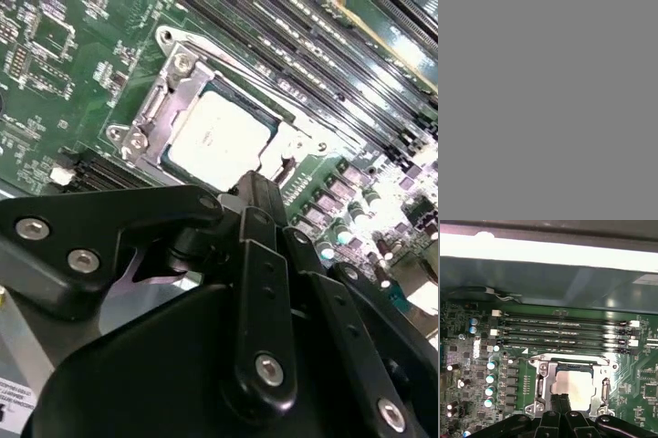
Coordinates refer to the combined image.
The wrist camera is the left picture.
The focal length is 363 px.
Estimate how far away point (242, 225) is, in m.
0.113
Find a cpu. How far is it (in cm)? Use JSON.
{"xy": [213, 138], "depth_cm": 18.4}
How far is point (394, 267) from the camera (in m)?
0.232
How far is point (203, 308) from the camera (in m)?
0.081
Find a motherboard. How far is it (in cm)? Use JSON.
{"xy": [39, 64], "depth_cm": 17.6}
